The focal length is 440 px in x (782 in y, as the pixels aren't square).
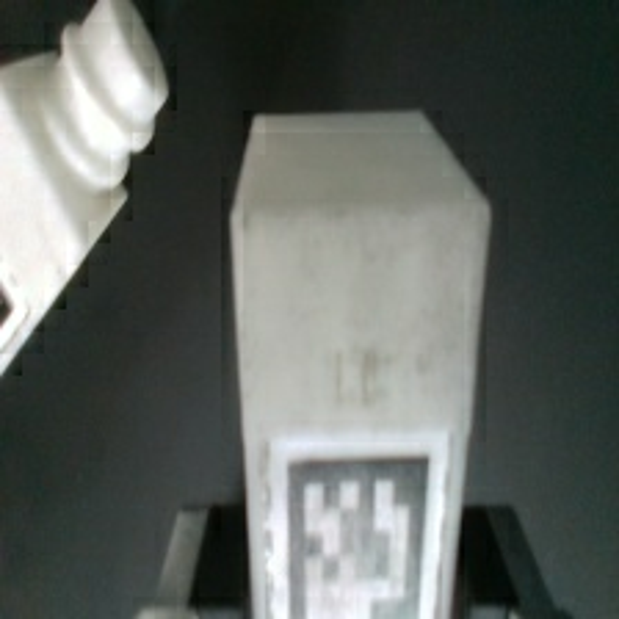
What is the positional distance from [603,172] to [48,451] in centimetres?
19.9

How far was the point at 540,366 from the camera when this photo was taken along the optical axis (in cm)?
16.1

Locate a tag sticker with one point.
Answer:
(360, 526)

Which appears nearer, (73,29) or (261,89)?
(73,29)

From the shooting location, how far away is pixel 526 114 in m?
0.14

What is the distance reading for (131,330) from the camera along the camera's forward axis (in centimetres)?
14.7

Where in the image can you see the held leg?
[360, 305]

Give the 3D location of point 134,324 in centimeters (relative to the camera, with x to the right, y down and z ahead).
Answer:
(-6.0, 0.4, 14.7)

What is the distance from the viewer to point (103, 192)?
117mm

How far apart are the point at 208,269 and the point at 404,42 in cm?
7.4

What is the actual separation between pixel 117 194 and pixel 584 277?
0.506 feet

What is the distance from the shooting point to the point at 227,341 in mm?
151

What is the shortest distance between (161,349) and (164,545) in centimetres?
4.7

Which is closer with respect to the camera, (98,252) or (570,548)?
(98,252)

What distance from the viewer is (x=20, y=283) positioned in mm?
111

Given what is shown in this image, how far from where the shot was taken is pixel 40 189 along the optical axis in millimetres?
106

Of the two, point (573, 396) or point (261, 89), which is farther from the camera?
point (573, 396)

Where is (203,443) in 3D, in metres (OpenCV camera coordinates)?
(-0.040, 0.028, 0.159)

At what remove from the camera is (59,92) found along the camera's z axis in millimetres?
108
